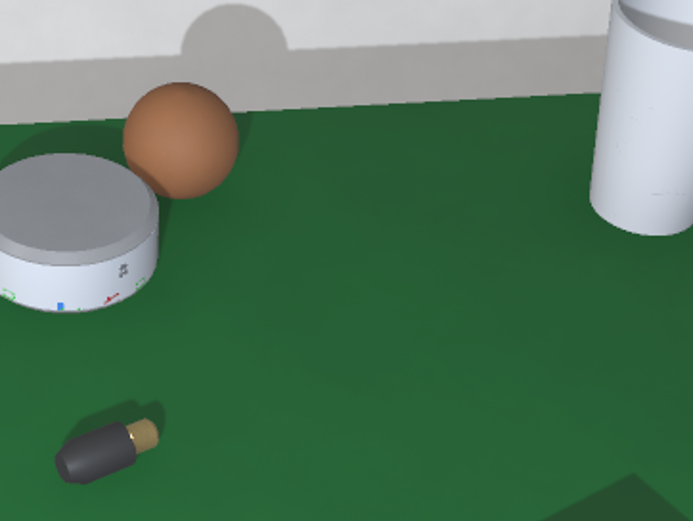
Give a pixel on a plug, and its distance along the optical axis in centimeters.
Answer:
[104, 451], 64.1 centimeters

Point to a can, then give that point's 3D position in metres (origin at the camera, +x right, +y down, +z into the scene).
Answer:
[66,232], at (-0.125, -0.012, 0.722)

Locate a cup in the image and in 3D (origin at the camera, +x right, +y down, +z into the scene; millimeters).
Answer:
(672, 94), at (150, -76, 768)

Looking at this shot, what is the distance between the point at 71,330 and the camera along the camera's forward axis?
723 mm

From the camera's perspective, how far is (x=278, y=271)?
773 millimetres

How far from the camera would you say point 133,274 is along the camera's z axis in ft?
2.407

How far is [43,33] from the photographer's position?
110.1cm
